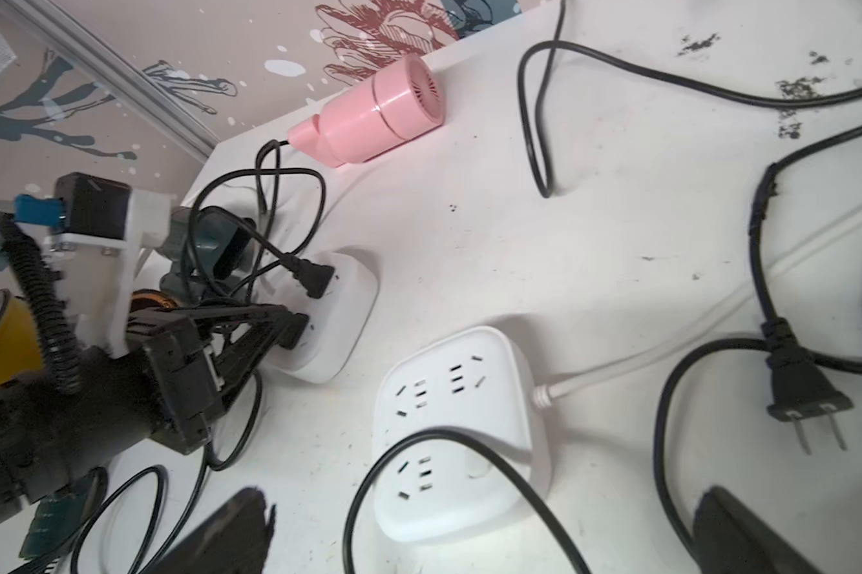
right of the claw: the black plug seen at x=805, y=397?
A: No
B: Yes
Answer: B: Yes
What's the left-right separation from the fingertips to the white power strip seen at x=443, y=496?
A: right 0.8 in
B: left 0.8 in
Answer: B: left 0.8 in
would 4 in of forward travel leave the gripper short of the white power strip seen at x=443, y=496
A: No
B: Yes
Answer: A: No
